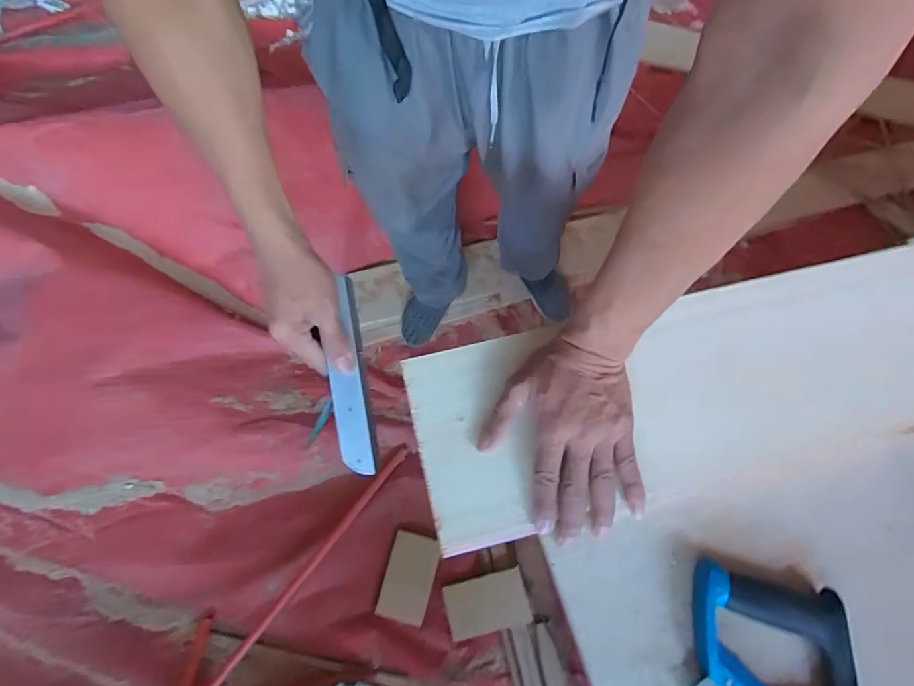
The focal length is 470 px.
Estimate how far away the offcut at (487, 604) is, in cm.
110.4
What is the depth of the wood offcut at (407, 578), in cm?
111.8
